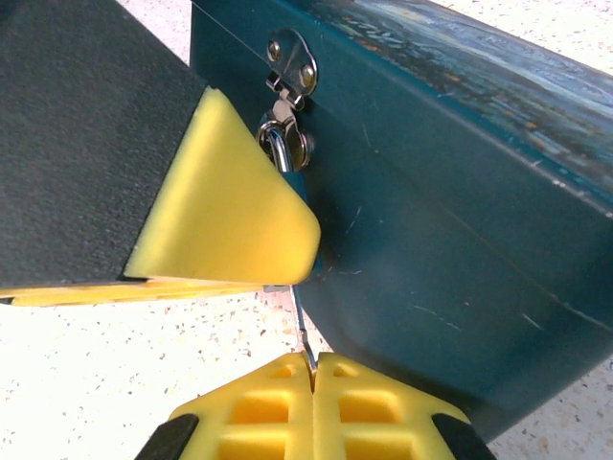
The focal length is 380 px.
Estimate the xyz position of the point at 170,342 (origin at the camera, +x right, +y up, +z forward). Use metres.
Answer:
(-0.070, -0.055, 0.190)

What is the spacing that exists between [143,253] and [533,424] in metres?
0.154

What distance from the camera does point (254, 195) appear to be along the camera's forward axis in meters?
0.070

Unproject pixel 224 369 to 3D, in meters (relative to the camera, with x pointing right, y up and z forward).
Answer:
(-0.039, -0.064, 0.176)

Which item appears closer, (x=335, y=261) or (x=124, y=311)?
(x=335, y=261)

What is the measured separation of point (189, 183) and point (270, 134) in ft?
0.137

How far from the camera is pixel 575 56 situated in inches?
9.40

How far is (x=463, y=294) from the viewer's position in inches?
2.43

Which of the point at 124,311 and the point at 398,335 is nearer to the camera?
the point at 398,335

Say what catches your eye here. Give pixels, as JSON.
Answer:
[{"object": "thin key", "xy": [300, 326]}]

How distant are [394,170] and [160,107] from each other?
0.137ft

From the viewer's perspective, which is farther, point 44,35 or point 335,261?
point 335,261

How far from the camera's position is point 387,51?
68 millimetres

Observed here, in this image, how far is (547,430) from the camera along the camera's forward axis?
138mm

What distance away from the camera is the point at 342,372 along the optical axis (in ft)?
0.268

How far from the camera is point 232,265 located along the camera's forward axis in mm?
69

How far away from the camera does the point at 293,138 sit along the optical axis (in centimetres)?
9.5
